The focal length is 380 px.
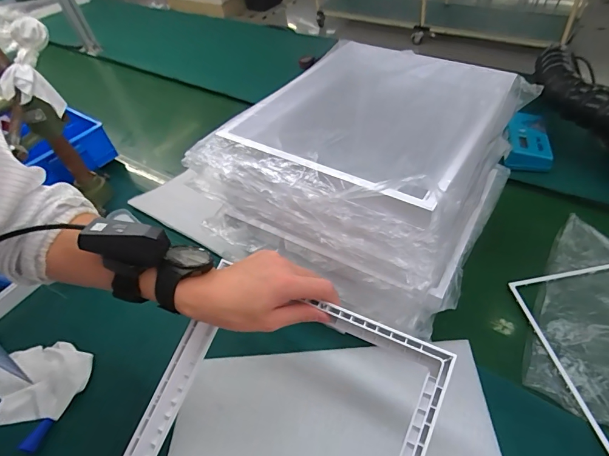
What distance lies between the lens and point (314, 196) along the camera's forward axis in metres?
0.39

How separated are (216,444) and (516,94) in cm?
58.4

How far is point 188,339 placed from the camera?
0.42 metres

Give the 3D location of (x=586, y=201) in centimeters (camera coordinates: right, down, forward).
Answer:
(48.2, -4.5, 60.6)

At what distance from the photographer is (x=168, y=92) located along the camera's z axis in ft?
4.60

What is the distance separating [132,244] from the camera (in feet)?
1.14

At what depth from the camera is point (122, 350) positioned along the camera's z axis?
1.960 feet

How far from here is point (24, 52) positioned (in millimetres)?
566

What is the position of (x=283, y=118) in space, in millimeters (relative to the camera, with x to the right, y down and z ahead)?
(-25, -139, 483)

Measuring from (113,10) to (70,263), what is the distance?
1927 millimetres

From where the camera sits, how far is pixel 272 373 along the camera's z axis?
49.5 centimetres

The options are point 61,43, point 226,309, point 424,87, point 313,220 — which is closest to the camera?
point 226,309

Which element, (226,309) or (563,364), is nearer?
(226,309)

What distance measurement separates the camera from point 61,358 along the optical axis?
21.77 inches

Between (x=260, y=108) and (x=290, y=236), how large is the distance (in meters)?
0.17

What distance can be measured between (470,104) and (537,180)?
307mm

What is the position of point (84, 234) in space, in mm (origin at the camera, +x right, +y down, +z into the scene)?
(-192, 6, 351)

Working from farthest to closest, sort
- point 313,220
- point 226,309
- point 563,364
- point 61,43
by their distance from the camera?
point 61,43, point 563,364, point 313,220, point 226,309

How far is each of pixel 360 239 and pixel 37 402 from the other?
47.3cm

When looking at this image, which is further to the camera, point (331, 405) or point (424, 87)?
point (424, 87)

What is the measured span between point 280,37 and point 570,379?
55.76 inches

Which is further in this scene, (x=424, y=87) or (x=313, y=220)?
(x=424, y=87)

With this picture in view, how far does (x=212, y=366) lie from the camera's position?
515mm
